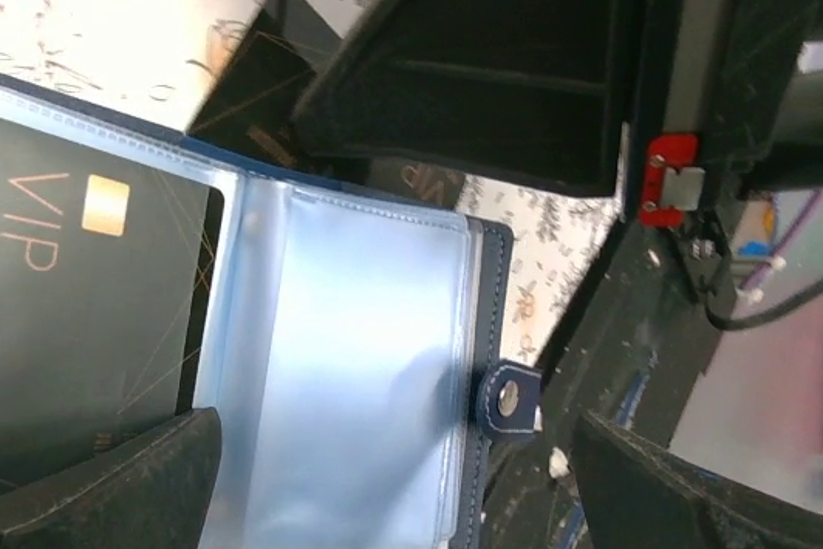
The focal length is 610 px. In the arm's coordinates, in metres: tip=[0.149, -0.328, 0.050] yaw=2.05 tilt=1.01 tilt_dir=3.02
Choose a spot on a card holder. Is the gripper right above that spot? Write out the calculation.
Card holder: pixel (339, 345)
Going straight down, the gripper lands at: (354, 414)
Offset right in the picture ≈ -0.004 m
Offset up in the picture ≈ 0.019 m
Picture right, in the arm's axes = (cos(yaw), sin(yaw)) = (cos(2.05), sin(2.05)) = (-0.461, 0.887)
Picture up, in the arm's axes = (-sin(yaw), cos(yaw)) = (-0.887, -0.461)
Move = offset right × picture right + offset up × picture up = -0.004 × (-0.461, 0.887) + 0.019 × (-0.887, -0.461) = (-0.015, -0.012) m
Target = tip + move = (0.149, -0.328) + (-0.015, -0.012) = (0.134, -0.340) m
Length of the move = √((-0.015)² + (-0.012)²) = 0.019 m
Lined up (within 0.02 m)? 0.019 < 0.02, so yes
